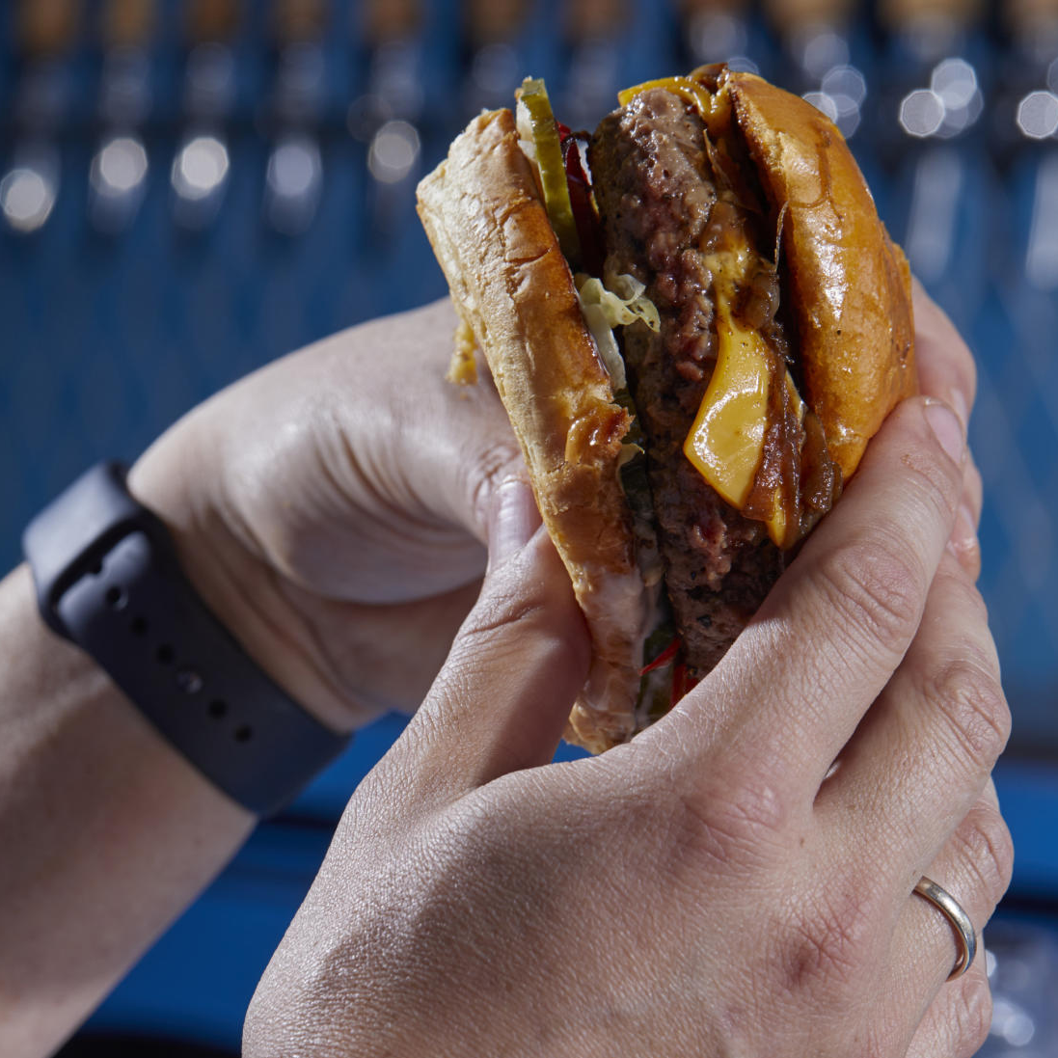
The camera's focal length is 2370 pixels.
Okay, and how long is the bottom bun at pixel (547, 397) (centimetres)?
~9.4 cm
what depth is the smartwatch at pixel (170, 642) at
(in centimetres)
~44.4 cm
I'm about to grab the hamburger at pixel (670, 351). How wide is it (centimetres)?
~9.2 cm
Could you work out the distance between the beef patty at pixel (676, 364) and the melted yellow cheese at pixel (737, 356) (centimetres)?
~1.1 cm
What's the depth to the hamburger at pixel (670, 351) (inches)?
~14.0 in
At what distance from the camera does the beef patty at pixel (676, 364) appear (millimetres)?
~355 mm
